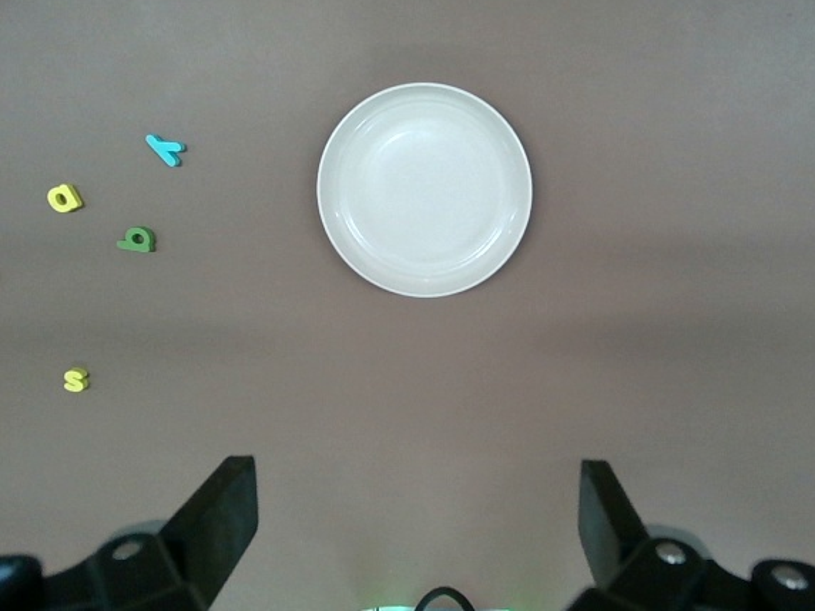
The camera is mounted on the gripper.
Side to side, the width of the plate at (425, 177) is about 19.8 cm.
